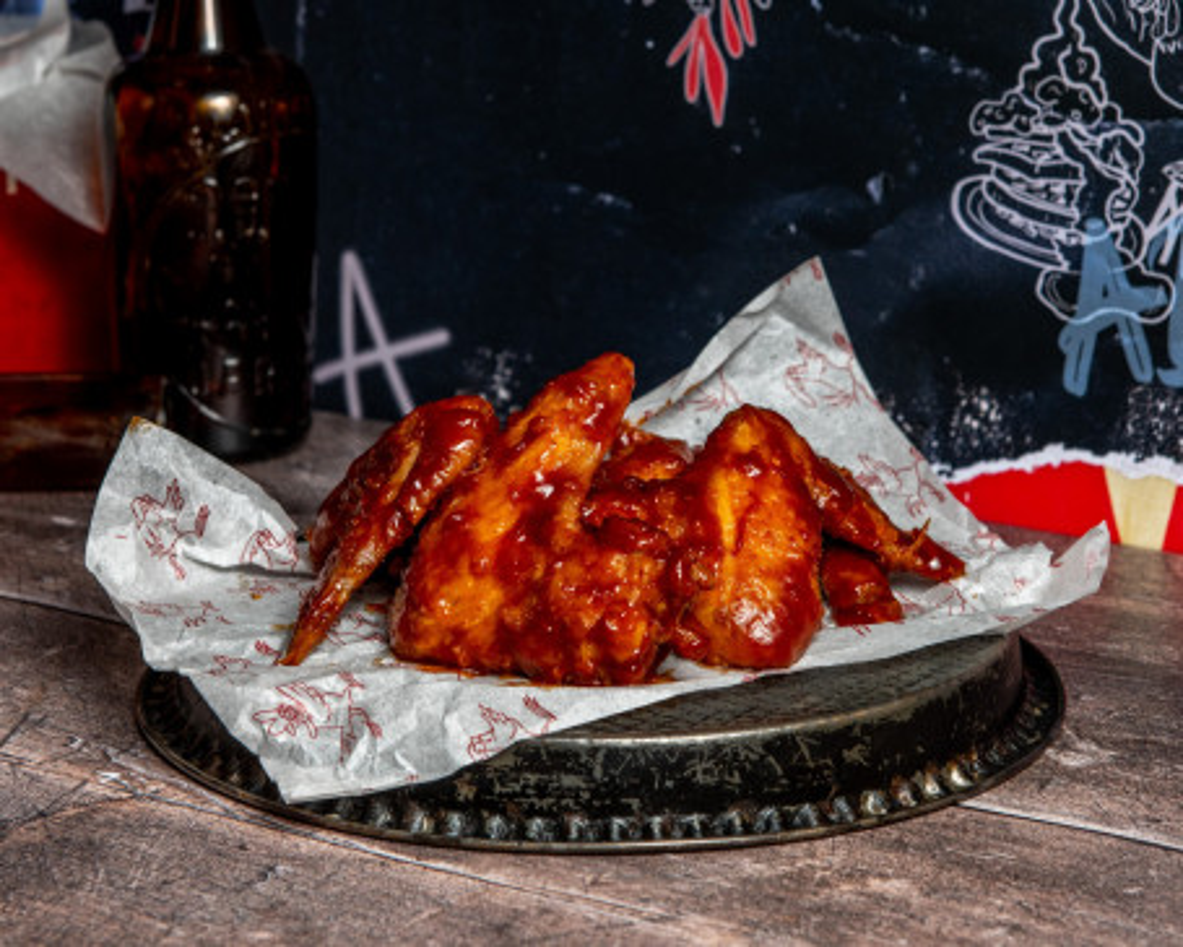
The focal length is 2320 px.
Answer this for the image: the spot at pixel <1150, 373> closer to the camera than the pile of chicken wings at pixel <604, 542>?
Nope
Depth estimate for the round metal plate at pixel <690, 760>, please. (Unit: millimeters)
Approximately 609 mm
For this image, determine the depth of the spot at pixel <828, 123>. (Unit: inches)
Approximately 36.3 in
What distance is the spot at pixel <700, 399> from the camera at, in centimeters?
Approximately 79.9 cm
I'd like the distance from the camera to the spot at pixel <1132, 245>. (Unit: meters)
Approximately 0.870 m
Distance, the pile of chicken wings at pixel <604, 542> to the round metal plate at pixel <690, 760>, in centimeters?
Approximately 6.9 cm
